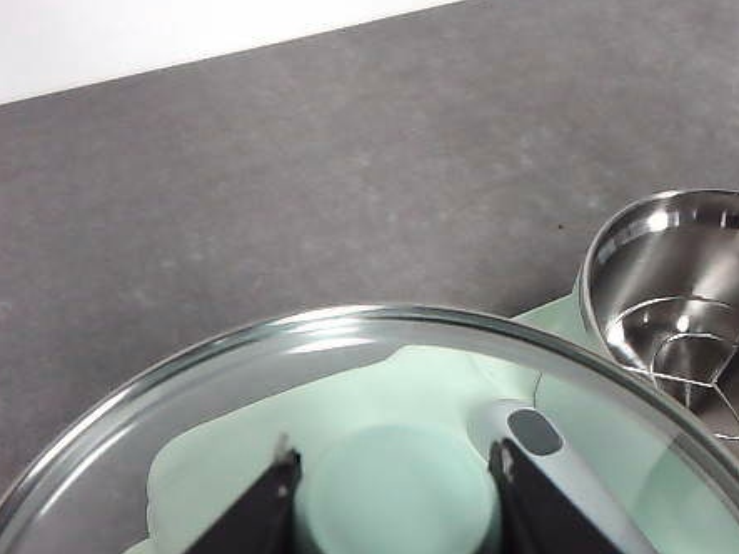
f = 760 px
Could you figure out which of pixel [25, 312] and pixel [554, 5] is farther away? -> pixel [554, 5]
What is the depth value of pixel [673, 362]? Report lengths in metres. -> 0.384 m
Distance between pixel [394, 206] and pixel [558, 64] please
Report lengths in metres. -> 0.242 m
